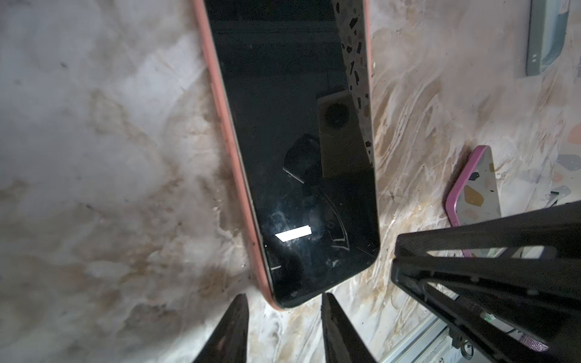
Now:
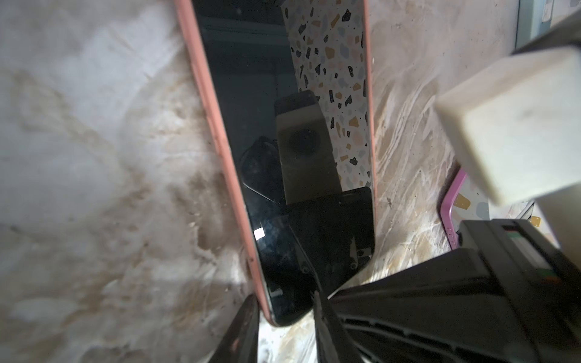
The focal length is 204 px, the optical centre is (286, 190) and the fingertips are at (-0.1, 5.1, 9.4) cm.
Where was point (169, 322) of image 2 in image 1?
[197, 289]
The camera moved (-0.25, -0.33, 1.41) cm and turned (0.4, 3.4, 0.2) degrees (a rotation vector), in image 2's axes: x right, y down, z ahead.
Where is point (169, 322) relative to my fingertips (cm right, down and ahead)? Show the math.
Match in image 1: (197, 289)
Lens distortion: small
With the camera's turn undone = (197, 289) rotated by (-0.4, -3.4, -0.2) degrees = (182, 294)
Shift in y = 294 − 322 = -28 px
Pixels from centre = 294 − 190 = 104 px
Depth = (focal length × move down − pixels from centre × move ahead) / shift = (204 × (-0.33) − 104 × 1.41) / (-28) = (-67.32 − 146.64) / (-28) = -213.96 / (-28) = 7.6 cm
Right of the camera ≈ -4.4 cm
Down from the camera ≈ 4.6 cm
Offset = (right, down, depth) − fingertips = (-4.4, 4.6, 7.6) − (-0.1, 5.1, 9.4) = (-4.3, -0.5, -1.8) cm
If I closed now, would that point be between the fingertips? maybe
